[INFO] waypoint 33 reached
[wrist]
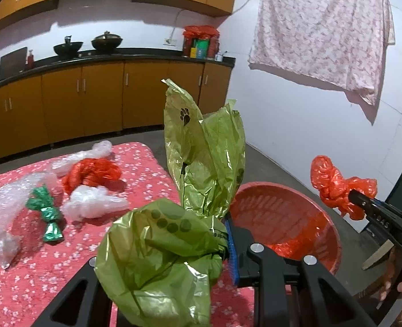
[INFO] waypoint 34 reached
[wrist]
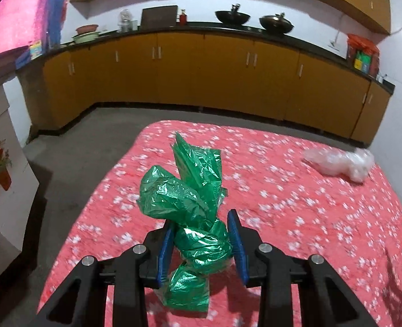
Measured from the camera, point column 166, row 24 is 136.8 cm away.
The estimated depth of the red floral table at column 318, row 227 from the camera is 15.5 cm.
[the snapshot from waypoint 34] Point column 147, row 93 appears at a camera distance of 144.9 cm.
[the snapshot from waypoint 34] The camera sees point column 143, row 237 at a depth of 14.6 cm.
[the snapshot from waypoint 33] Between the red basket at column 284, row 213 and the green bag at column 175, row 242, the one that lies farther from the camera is the red basket.
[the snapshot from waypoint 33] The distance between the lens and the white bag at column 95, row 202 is 22.3 cm.
